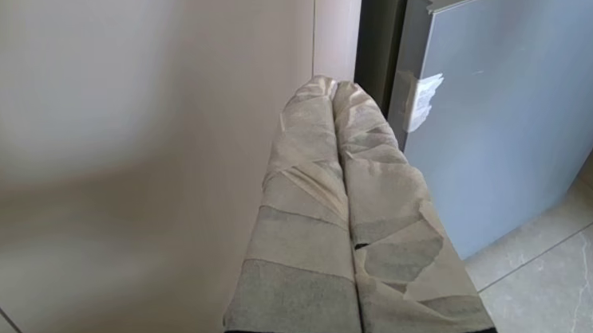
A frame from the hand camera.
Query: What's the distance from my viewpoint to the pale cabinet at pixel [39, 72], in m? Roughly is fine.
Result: 0.48 m
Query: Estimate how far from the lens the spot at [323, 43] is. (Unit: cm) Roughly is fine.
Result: 64 cm
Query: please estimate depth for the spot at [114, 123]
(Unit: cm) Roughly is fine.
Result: 57 cm
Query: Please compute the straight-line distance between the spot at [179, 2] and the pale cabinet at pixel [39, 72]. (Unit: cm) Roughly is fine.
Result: 15 cm
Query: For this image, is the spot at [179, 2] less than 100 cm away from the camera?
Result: yep
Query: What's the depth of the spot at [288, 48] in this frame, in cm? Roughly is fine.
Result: 61 cm
